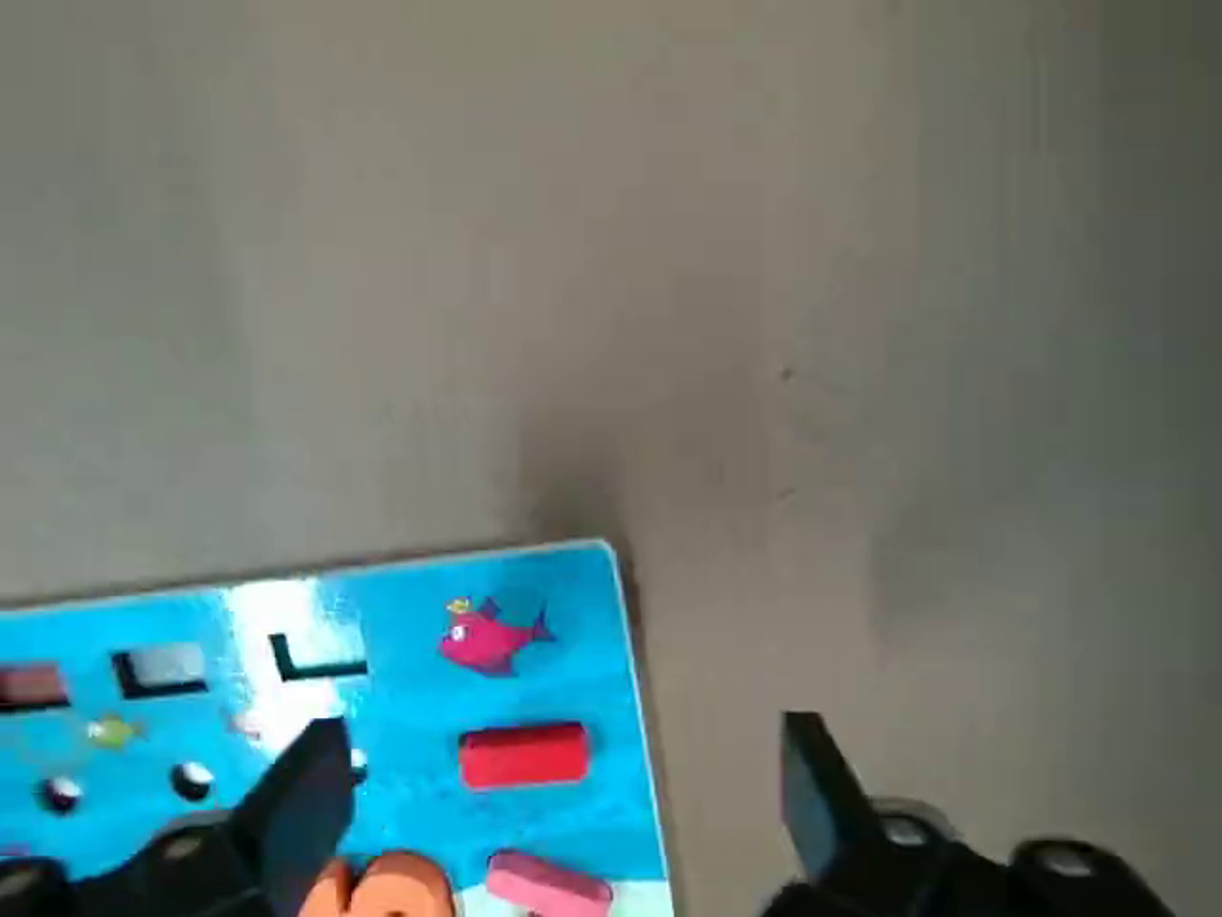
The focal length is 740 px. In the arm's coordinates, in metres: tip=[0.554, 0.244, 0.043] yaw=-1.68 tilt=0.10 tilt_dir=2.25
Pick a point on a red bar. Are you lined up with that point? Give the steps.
Red bar: pixel (522, 753)
Where the gripper would land: (588, 657)
Error right in the picture: about -0.017 m
Error up in the picture: about -0.023 m
Picture right, in the arm's axes = (cos(yaw), sin(yaw)) = (cos(-1.68), sin(-1.68)) = (-0.109, -0.994)
Picture up, in the arm's axes = (-sin(yaw), cos(yaw)) = (0.994, -0.109)
Move = error right * picture right + error up * picture up = -0.017 * (-0.109, -0.994) + (-0.023) * (0.994, -0.109) = (-0.021, 0.019) m
Target = tip + move = (0.554, 0.244) + (-0.021, 0.019) = (0.533, 0.263) m
Length of the move = sqrt((-0.021)^2 + 0.019^2) = 0.028 m
Lined up (within 0.02 m)? 0.028 >= 0.02, so no
